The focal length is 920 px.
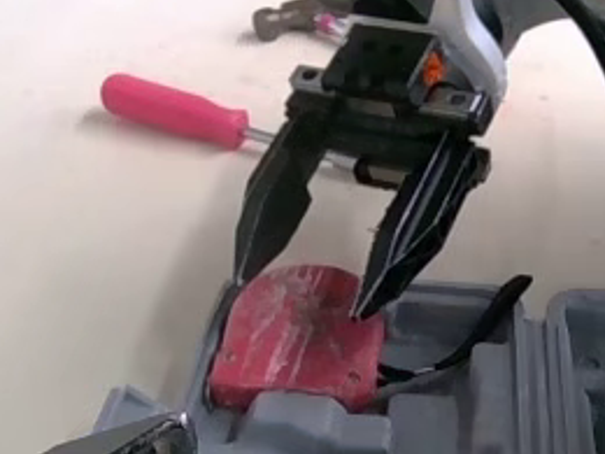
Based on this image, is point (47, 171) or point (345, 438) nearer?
point (345, 438)

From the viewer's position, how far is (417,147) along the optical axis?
33.1cm

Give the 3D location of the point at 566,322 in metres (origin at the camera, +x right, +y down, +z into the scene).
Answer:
(0.098, 0.035, 0.330)

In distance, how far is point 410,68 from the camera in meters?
0.315

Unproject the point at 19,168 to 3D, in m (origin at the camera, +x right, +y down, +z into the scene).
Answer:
(-0.140, -0.027, 0.484)

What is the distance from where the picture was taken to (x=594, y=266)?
377mm

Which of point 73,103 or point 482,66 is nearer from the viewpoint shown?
point 482,66

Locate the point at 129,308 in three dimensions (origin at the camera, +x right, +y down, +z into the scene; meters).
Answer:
(-0.069, 0.034, 0.379)

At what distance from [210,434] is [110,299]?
0.102 m

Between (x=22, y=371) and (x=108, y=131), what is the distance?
0.188m

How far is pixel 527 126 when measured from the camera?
486 mm

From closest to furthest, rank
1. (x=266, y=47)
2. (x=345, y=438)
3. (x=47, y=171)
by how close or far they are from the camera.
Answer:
(x=345, y=438)
(x=47, y=171)
(x=266, y=47)

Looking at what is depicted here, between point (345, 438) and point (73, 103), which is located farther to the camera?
point (73, 103)

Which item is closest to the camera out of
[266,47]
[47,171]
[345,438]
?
[345,438]

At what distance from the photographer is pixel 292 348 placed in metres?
0.326

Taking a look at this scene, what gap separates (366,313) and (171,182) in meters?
0.170

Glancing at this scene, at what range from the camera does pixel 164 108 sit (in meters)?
0.504

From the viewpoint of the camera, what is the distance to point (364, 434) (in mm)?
293

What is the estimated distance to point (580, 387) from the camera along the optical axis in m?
0.301

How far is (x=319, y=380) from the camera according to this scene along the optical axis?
1.031 feet

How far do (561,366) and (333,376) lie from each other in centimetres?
7.9

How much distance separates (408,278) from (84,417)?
124mm

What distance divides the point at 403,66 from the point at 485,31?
0.035 metres
